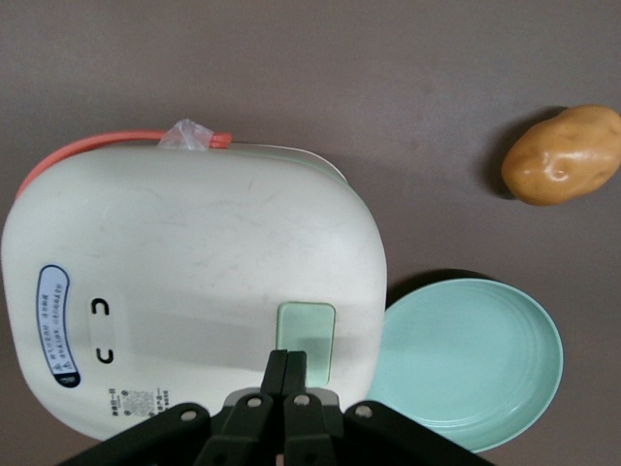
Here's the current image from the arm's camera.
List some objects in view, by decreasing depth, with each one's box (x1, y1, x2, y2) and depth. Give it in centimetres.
light green plate: [368, 279, 563, 451], 37.5 cm
yellow potato: [502, 105, 621, 206], 27.3 cm
white rice cooker: [1, 144, 386, 439], 16.3 cm

